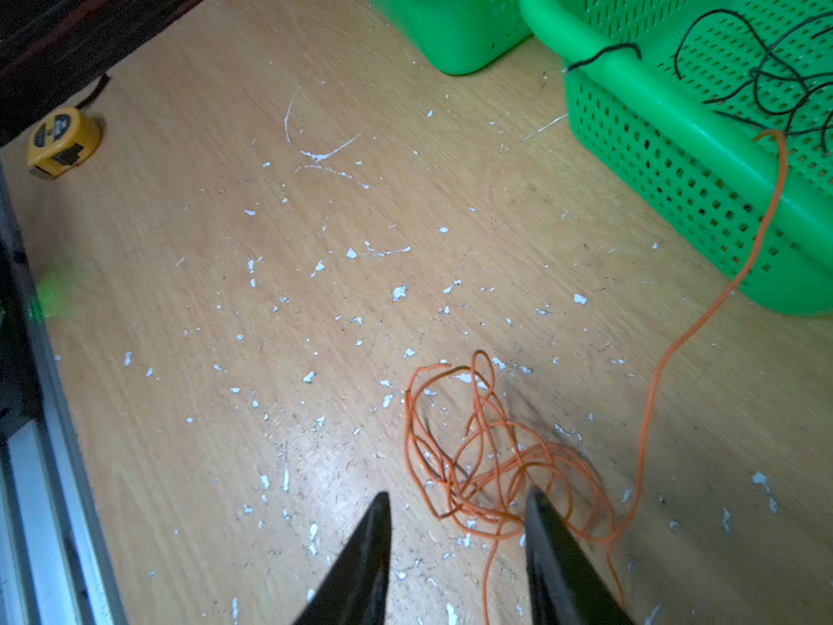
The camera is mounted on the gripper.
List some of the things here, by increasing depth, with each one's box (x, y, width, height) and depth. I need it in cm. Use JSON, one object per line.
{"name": "orange string", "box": [404, 130, 384, 495], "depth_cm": 19.1}
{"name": "green plastic basket", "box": [373, 0, 158, 75], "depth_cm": 25.8}
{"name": "yellow tape measure", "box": [27, 74, 82, 106], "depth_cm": 34.2}

